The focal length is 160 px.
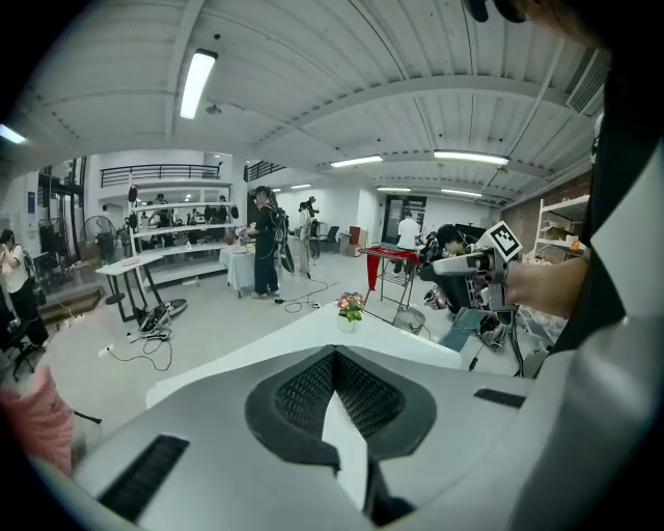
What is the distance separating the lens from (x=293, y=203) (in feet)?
19.689

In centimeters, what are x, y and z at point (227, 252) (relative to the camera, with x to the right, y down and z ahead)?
(-154.6, -22.1, 209.1)

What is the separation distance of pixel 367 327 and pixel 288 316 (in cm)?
152.0

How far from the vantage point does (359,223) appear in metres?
5.143

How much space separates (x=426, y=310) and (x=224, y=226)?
395.8 centimetres

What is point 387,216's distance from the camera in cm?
559.4

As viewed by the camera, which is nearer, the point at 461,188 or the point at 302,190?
the point at 461,188

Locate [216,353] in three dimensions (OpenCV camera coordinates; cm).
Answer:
(-110.4, 82.7, 119.7)

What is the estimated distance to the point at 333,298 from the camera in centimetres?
247.3

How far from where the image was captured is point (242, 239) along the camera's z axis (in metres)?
3.057

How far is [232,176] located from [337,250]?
3.987 meters

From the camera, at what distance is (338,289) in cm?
278.2

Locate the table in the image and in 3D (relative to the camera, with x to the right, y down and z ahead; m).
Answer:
(415, 347), at (0.307, 0.295, 0.496)

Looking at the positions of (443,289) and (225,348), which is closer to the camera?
(443,289)

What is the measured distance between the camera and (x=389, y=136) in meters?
2.395

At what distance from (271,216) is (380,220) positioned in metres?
4.807

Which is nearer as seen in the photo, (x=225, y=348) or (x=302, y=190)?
(x=225, y=348)

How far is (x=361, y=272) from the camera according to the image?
12.434 feet
